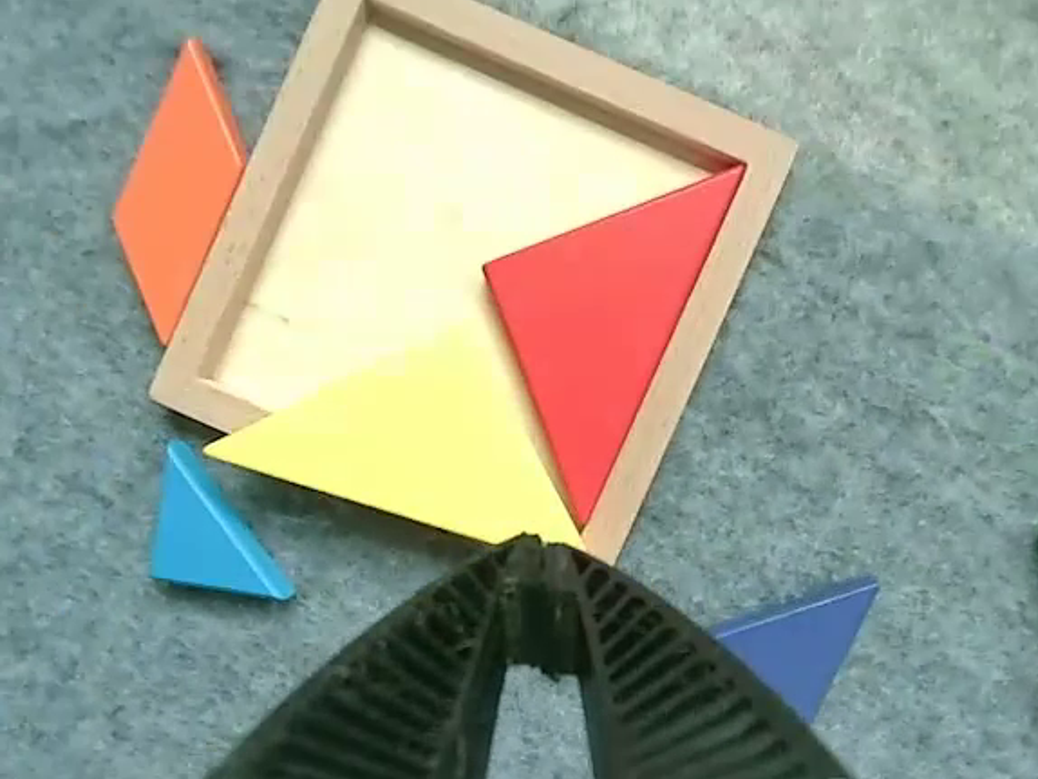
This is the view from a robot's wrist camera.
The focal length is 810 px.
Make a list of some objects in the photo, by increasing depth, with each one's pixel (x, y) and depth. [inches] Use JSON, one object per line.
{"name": "red triangle block", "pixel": [590, 313], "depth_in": 7.6}
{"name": "orange parallelogram block", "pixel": [179, 187], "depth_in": 7.7}
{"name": "blue triangle block", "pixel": [199, 541], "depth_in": 7.7}
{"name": "blue triangle block", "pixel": [798, 647], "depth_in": 7.7}

